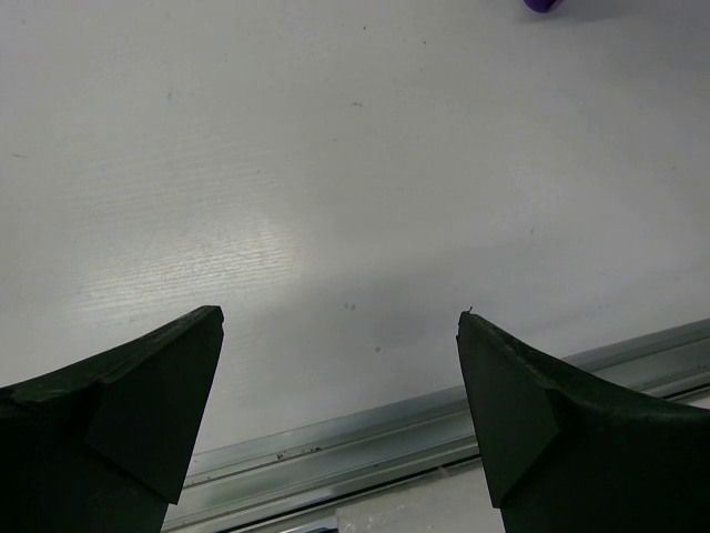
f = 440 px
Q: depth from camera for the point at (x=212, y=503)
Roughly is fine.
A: 329 mm.
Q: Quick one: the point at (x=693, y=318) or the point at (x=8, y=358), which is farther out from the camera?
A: That's the point at (x=693, y=318).
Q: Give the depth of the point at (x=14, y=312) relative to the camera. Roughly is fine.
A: Roughly 312 mm from the viewpoint.
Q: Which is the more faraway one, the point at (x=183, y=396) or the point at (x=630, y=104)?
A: The point at (x=630, y=104).
